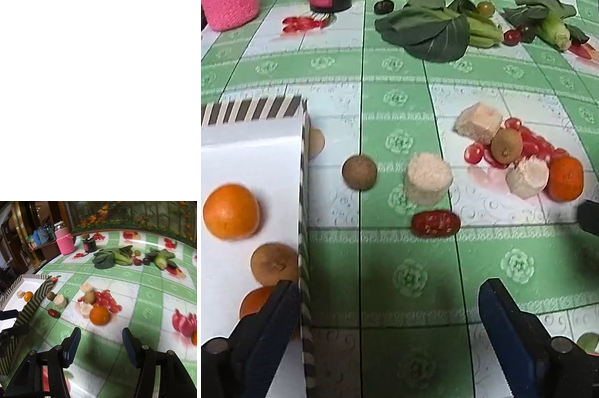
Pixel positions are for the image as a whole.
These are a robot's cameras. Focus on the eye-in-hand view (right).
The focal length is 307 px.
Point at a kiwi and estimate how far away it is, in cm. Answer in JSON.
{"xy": [359, 172], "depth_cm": 18.3}
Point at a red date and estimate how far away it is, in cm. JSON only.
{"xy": [435, 223], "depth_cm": 17.2}
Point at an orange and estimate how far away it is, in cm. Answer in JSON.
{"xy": [566, 178], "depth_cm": 17.9}
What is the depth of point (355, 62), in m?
0.27
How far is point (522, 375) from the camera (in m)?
0.07
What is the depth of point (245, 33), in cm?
31.1
